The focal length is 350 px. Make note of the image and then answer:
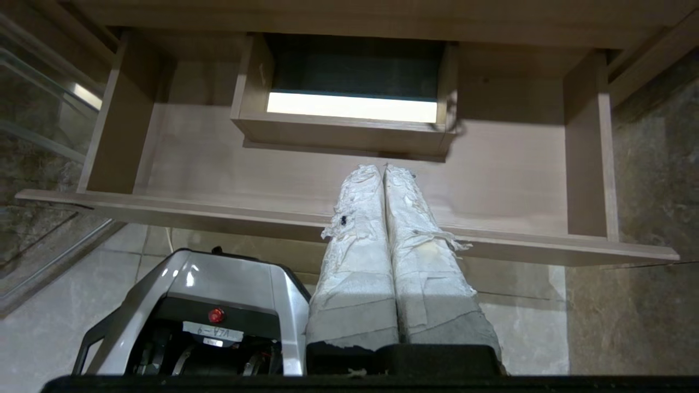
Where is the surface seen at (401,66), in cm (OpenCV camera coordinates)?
(11.0, -29.8, 79.8)

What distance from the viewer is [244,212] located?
53.3cm

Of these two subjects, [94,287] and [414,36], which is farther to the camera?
[94,287]

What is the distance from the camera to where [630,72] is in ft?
2.074

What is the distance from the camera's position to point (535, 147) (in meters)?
0.731

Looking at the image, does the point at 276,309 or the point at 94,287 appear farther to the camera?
the point at 94,287

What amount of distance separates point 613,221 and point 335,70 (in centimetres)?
61.8

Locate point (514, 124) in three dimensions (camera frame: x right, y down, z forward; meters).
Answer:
(0.341, -0.157, 0.746)

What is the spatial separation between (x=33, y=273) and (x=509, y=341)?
49.35 inches

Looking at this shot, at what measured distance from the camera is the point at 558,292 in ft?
2.903

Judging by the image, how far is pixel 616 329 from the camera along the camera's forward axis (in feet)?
2.293

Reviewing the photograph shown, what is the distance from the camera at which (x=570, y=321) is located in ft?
2.805

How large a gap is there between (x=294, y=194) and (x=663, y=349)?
701mm

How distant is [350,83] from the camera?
31.44 inches

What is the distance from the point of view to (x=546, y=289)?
0.888 m

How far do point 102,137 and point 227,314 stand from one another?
16.25 inches

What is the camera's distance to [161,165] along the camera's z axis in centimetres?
76.3

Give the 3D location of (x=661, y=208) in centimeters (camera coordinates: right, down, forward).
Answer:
(53.7, 1.6, 61.5)

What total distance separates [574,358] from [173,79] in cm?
113.4

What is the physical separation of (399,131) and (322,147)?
178mm
